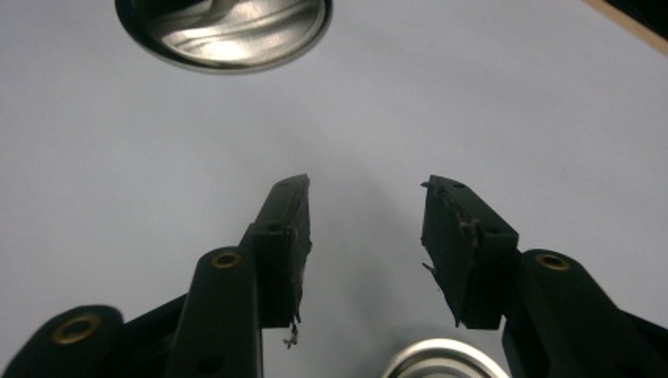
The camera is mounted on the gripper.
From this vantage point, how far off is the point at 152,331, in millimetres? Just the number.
64
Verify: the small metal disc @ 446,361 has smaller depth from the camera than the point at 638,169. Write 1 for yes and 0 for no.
1
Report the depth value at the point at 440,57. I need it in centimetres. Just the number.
24.6
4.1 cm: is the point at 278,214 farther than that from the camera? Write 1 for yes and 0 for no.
1
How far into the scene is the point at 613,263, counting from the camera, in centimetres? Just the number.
19.4
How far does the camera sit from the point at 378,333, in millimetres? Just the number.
162
